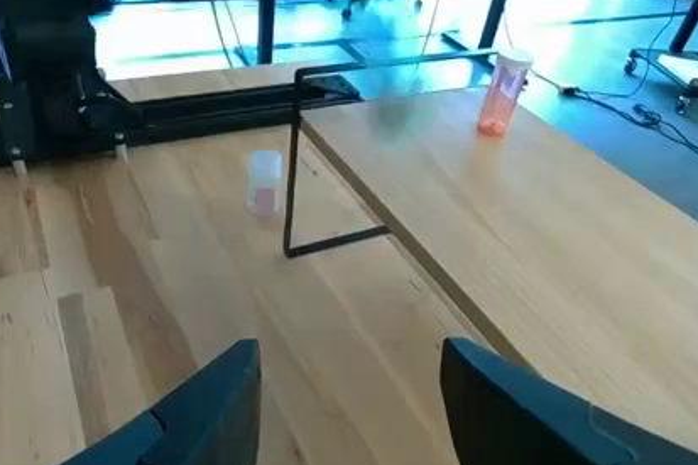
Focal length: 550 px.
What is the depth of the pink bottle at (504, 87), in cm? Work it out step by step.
Physical size ≈ 6.4 cm
Edge pixels: (489, 136), (517, 49)
Size in pixels = sqrt((517 - 489)^2 + (136 - 49)^2) = 91 px
Distance = focal length * physical size / size in pixels = 550 * 6.4 / 91 = 38.7 cm
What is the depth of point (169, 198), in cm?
56.6
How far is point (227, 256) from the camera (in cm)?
51.0
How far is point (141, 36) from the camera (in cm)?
286.3
